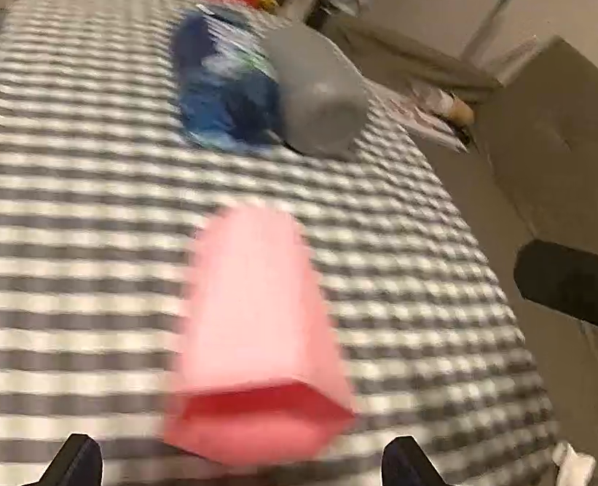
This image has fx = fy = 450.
(1) Let me know the depth of point (347, 344).
Solution: 232 mm.
(2) Can you tell me which is farther away, point (88, 476) or point (122, 265)?
Solution: Point (122, 265).
(3) camera to point (572, 405) distance pls
Solution: 649 mm.
(4) Between point (172, 350) and point (313, 125), which is nearer the lens?
Solution: Point (172, 350).
(5) How far off is point (530, 401) from whoever took this picture?
Solution: 277 mm.
(6) Between point (572, 405) and point (530, 401), what's the distance?
Solution: 518 mm.
